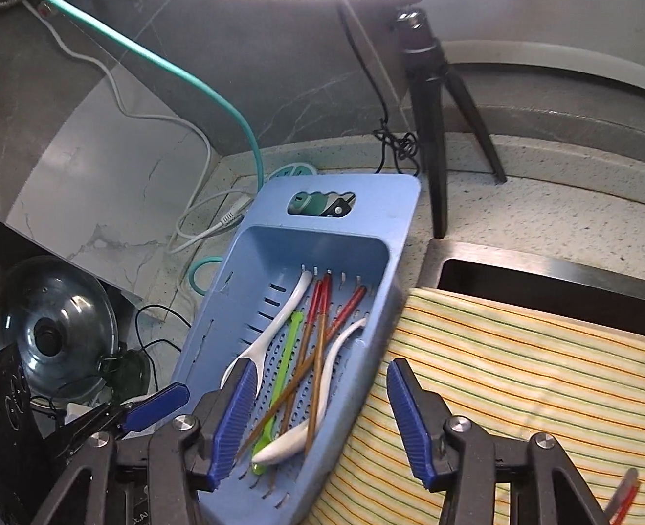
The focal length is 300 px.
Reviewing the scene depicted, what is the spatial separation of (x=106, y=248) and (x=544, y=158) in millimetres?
572

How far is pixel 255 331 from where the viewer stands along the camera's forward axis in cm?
33.0

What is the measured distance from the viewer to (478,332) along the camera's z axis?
0.644 feet

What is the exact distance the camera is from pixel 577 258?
207 mm

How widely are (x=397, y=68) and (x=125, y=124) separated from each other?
0.391 meters

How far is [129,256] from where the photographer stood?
408 millimetres

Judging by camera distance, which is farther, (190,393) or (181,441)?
(190,393)

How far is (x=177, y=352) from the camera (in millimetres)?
405

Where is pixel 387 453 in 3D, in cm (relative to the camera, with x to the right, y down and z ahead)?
(4.7, 13.8, 18.5)

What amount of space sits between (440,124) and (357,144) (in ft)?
0.530

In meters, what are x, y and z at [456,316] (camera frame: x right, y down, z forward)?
(0.100, 0.039, 0.208)

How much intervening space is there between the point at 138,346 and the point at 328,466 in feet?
1.406

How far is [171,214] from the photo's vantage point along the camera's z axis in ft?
1.509

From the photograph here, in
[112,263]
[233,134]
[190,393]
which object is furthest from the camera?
[233,134]

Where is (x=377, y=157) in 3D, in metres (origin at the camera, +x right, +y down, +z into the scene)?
(0.066, -0.128, 0.350)

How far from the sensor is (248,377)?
10.5cm

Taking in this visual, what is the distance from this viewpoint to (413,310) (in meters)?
0.225

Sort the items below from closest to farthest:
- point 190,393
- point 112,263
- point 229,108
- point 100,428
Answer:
1. point 100,428
2. point 229,108
3. point 190,393
4. point 112,263

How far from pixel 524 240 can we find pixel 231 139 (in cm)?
44.5

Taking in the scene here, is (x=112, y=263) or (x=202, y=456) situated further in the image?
(x=112, y=263)

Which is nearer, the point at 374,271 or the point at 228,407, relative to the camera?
the point at 228,407

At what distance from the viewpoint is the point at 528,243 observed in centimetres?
24.0

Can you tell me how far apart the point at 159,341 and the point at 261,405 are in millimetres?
255
